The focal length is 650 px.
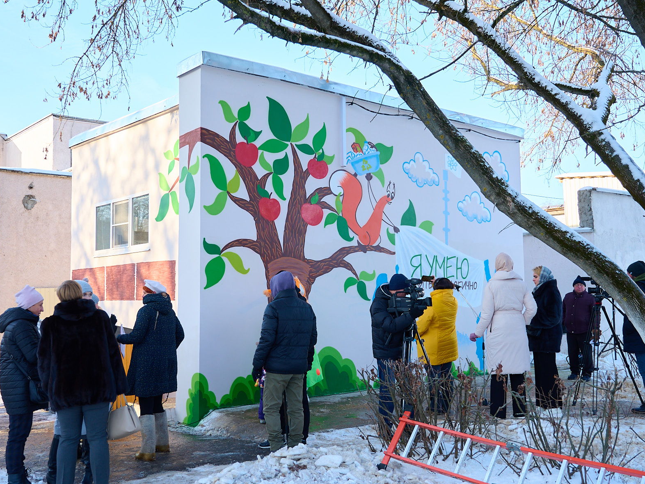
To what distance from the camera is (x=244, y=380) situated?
26.3 feet

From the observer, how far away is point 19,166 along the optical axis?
1028 inches

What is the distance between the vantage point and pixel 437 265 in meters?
10.6

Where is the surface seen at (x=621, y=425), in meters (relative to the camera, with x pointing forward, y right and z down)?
(6.09, 2.81, 1.72)

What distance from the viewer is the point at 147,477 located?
17.9ft

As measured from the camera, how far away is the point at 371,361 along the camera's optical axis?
9.49 m

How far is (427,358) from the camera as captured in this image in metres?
6.62

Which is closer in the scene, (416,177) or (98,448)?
(98,448)

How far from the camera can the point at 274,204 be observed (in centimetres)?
856

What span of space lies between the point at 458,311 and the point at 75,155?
7.12 meters

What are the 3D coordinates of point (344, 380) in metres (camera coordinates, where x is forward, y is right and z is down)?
(9.26, 0.31, 1.98)

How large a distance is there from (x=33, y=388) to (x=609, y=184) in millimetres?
16930

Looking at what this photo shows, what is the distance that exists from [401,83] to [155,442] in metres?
4.19

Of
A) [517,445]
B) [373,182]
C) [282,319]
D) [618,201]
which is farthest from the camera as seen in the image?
[618,201]

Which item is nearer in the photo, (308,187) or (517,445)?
(517,445)

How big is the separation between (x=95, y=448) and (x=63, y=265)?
36.1ft

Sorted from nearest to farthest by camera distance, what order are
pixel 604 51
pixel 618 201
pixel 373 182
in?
pixel 604 51, pixel 373 182, pixel 618 201

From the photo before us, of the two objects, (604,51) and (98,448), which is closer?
(98,448)

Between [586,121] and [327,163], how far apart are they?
154 inches

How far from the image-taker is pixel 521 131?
40.5 ft

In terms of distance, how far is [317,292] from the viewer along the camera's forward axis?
8.97m

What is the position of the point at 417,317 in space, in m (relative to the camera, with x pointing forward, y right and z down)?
(6.10, 0.89, 0.71)

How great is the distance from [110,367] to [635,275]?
6044 mm
